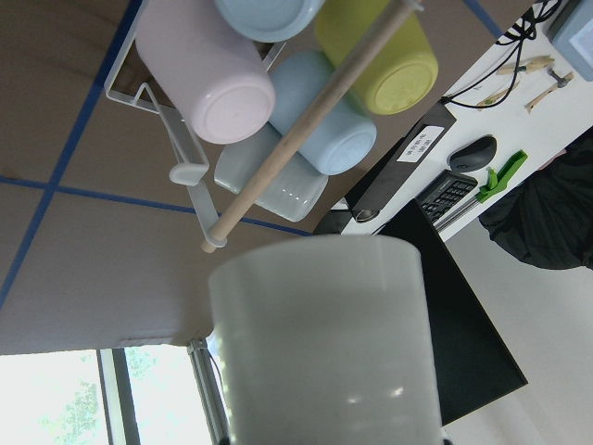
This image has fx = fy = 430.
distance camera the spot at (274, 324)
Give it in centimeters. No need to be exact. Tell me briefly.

The spot at (274, 324) is at a depth of 10 cm.

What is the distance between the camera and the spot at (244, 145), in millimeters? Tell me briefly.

The spot at (244, 145) lies at roughly 358 mm from the camera.

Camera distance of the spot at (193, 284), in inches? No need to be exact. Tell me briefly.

The z-distance from the camera to the spot at (193, 284) is 29 in.

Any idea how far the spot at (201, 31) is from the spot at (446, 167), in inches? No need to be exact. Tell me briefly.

Measured point to point, the spot at (201, 31) and the spot at (446, 167) are 31 in apart.

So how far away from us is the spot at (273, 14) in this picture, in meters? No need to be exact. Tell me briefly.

Looking through the camera, the spot at (273, 14) is about 0.22 m away.

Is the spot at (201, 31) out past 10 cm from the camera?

yes

